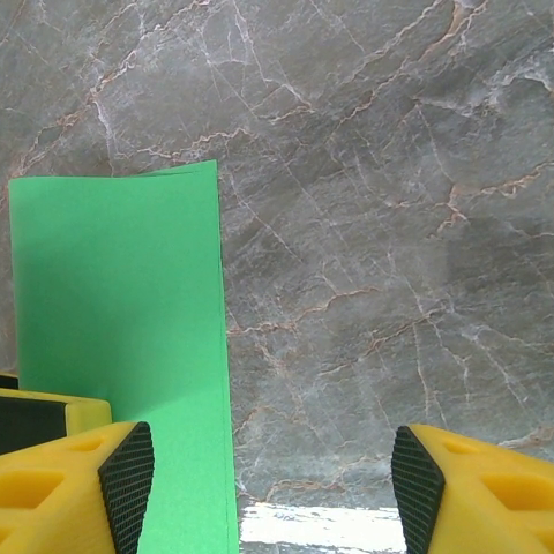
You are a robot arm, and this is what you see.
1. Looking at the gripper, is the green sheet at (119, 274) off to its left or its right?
left
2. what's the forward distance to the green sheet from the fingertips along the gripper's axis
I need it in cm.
9.2 centimeters
